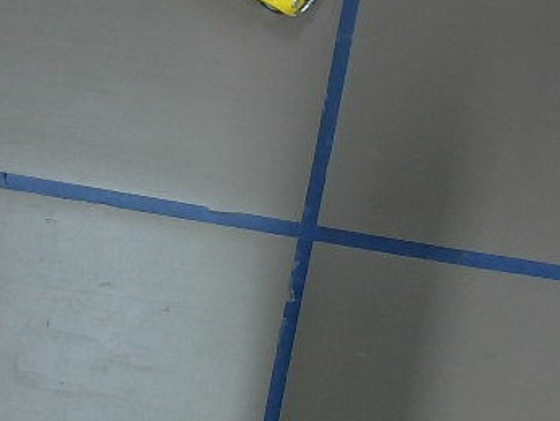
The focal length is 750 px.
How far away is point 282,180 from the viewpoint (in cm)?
47.3

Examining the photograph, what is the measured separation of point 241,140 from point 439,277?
0.506 ft

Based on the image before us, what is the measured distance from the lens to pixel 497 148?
0.47 metres

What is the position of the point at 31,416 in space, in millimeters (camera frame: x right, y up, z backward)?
(-162, -134, -484)

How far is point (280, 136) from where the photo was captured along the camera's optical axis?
1.543 feet

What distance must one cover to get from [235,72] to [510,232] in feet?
0.66

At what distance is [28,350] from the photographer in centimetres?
47.9

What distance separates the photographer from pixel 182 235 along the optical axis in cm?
47.5

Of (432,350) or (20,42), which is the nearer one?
(20,42)

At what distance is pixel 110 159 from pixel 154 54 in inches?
2.75

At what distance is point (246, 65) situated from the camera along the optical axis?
1.526ft

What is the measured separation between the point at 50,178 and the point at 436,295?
25.5cm

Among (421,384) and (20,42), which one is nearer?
(20,42)

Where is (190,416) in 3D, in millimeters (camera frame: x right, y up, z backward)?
(-59, -136, -488)

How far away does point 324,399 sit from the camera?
1.607 feet

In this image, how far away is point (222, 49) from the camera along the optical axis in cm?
46.4

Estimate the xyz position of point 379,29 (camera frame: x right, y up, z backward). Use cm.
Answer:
(6.1, 11.1, -46.5)

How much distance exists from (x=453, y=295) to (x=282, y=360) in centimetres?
11.9

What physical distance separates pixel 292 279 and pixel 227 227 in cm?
5.3

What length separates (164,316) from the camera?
48.0 centimetres
